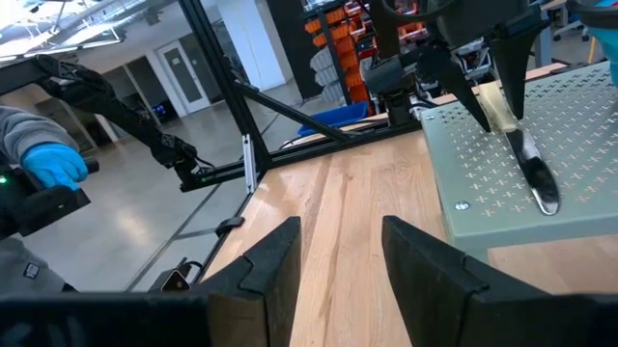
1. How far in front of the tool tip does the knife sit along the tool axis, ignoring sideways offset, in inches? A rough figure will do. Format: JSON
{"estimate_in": 4}
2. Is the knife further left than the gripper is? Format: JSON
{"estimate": false}
